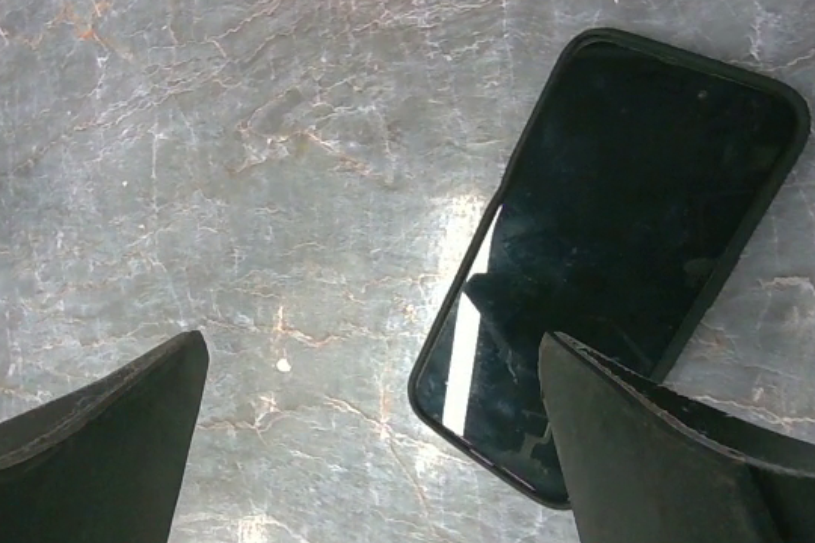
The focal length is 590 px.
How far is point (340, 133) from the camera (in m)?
0.246
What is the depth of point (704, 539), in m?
0.075
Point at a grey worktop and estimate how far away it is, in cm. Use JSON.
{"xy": [276, 204], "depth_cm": 26.5}
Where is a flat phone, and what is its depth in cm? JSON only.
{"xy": [624, 234], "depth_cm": 18.4}
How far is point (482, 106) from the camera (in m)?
0.215
